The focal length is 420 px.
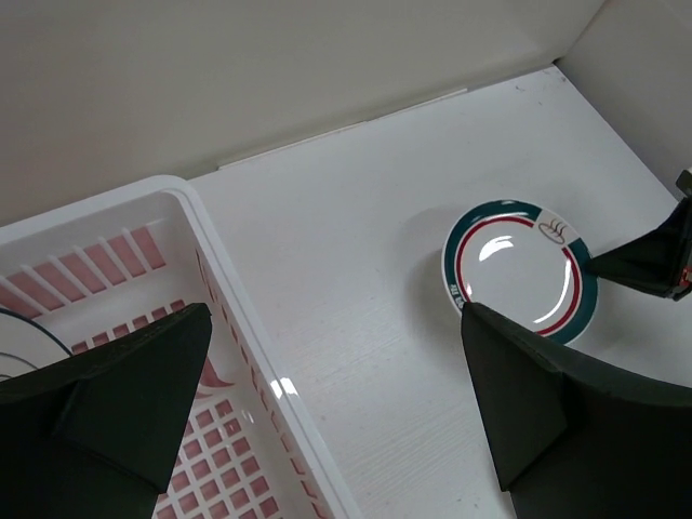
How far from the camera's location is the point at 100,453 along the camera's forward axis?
0.086 meters

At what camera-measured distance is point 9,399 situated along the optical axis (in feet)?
0.226

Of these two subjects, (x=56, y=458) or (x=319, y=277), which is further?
(x=319, y=277)

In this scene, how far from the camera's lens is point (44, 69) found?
0.339 metres

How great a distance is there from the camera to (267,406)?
0.372 metres

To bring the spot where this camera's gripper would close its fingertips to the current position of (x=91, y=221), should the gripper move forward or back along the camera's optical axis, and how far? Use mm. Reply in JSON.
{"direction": "forward", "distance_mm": 192}

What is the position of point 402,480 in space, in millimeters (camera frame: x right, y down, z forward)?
(55, 219, 428)

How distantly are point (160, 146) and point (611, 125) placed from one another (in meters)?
0.728

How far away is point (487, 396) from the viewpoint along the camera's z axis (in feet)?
0.405

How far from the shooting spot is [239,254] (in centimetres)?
49.9

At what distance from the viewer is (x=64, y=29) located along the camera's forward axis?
32.1cm

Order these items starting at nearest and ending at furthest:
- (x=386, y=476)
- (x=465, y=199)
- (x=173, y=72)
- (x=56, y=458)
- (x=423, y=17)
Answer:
(x=56, y=458) → (x=173, y=72) → (x=386, y=476) → (x=423, y=17) → (x=465, y=199)

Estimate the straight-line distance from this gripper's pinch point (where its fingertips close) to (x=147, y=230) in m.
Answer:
0.299

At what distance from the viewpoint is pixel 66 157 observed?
0.423 meters

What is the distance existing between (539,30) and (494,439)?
0.719 m

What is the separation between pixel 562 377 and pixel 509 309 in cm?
45.5

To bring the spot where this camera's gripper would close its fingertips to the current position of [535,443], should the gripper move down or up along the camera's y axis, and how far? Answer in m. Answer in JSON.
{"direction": "down", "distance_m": 0.023}

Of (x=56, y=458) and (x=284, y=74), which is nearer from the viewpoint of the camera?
(x=56, y=458)

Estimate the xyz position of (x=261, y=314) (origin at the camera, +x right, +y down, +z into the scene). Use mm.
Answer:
(-98, 54, 474)

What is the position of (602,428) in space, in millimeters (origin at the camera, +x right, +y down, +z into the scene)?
(41, 26, 67)

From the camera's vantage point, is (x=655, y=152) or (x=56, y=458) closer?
(x=56, y=458)

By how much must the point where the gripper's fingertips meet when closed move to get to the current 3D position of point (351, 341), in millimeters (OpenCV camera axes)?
(9, 69, 329)

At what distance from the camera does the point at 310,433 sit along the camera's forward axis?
294 mm

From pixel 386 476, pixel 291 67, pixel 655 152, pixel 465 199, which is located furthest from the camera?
pixel 655 152

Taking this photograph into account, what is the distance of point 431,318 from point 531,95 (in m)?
0.450

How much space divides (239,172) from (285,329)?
0.715 ft

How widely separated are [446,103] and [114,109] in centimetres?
47.0
